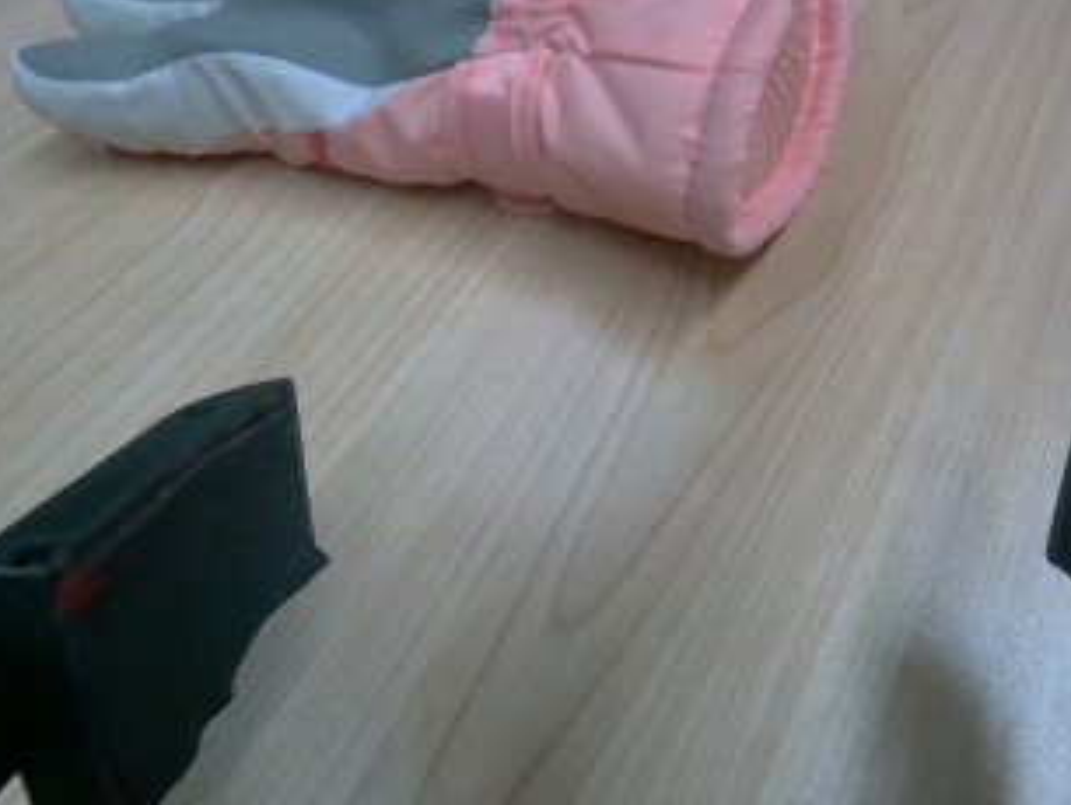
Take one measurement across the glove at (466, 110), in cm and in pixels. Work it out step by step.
True span ≈ 18.7 cm
Edge pixels: (33, 110), (834, 110)
Apparent span = 834 - 33 = 801 px
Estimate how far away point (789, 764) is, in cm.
10.3
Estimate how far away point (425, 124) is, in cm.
15.9
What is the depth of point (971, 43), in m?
0.196
